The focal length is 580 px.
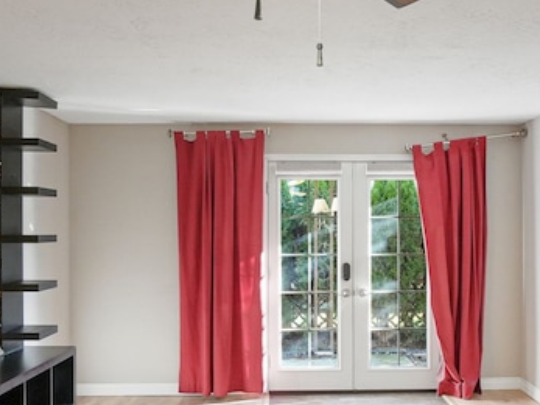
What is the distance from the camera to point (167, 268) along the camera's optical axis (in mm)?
5155

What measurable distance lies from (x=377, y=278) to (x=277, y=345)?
107cm

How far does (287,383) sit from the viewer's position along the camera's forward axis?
16.7 feet

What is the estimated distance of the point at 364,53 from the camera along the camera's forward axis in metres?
3.16

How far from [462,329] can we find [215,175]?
250cm

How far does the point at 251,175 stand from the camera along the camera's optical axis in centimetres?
504

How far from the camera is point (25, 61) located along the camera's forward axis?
136 inches

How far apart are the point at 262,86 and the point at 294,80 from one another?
0.26 meters

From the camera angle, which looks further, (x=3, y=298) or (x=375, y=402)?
(x=375, y=402)

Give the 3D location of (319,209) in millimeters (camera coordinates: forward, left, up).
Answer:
(5186, -451, -66)

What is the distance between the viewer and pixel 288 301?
517 centimetres

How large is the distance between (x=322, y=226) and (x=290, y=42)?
242 cm

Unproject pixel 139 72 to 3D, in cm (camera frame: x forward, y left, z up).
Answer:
(362, 77, 77)

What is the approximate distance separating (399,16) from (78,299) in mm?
3800

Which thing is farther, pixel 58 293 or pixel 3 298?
pixel 58 293

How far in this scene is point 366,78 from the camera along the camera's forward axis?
3641 mm

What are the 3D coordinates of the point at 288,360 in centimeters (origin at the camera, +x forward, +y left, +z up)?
(513, -17, -141)

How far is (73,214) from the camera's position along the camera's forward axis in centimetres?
523

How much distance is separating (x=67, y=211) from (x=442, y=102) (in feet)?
10.7

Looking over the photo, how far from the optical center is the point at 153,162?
5207mm

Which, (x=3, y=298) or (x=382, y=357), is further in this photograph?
(x=382, y=357)
